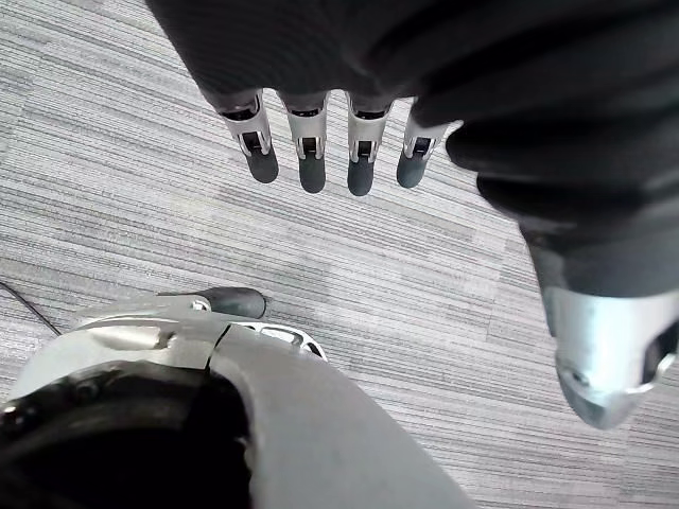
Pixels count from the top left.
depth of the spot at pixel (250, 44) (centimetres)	6.8
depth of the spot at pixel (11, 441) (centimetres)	10.6
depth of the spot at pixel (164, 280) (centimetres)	53.3
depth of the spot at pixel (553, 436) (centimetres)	73.9
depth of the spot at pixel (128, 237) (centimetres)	52.2
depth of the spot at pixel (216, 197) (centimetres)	56.1
